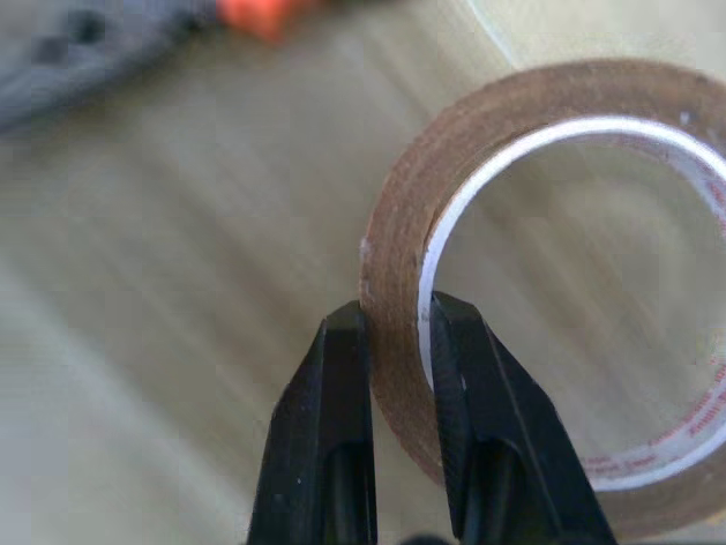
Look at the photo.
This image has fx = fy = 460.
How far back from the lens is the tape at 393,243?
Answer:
about 3.9 in
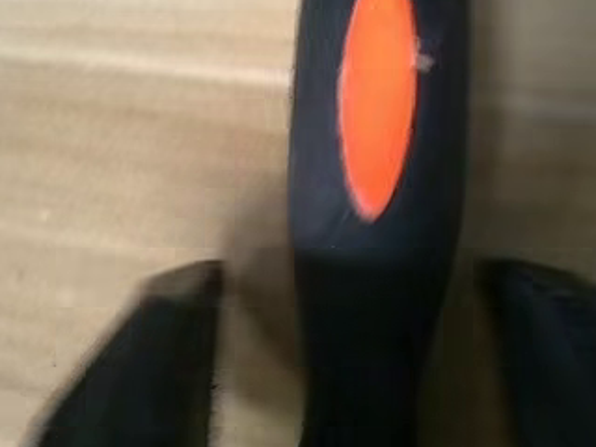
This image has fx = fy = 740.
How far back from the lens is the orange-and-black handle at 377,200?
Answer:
about 3.8 in
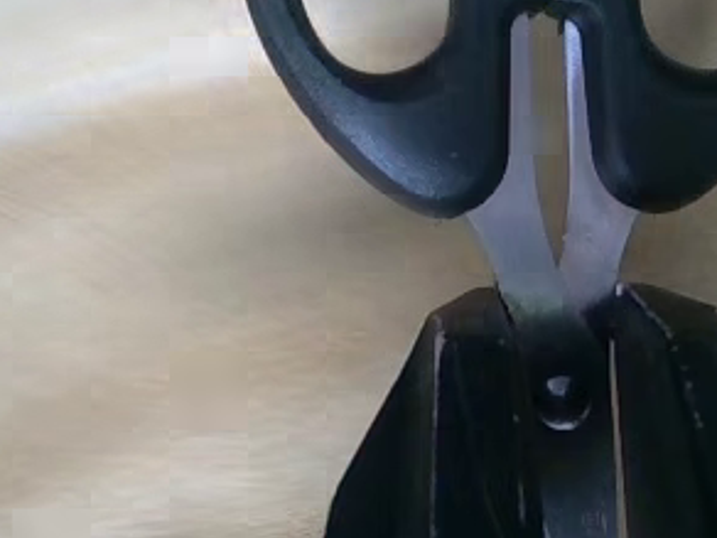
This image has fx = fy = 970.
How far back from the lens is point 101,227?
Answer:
about 6.0 in
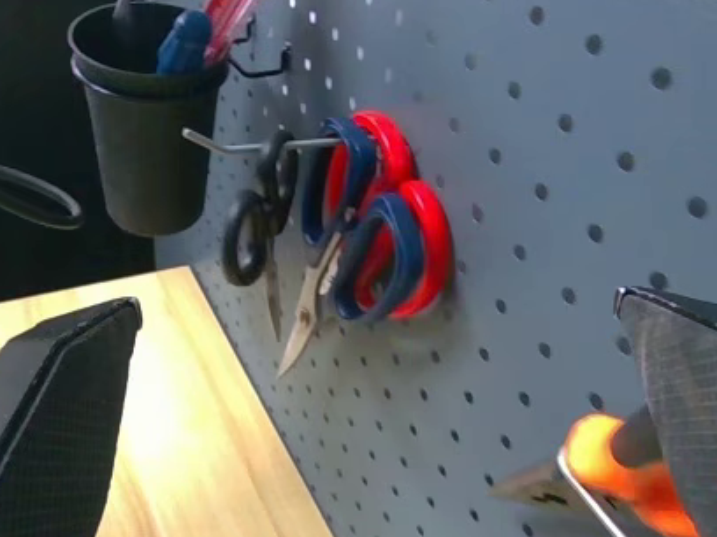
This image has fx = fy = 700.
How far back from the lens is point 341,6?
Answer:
about 11.9 in
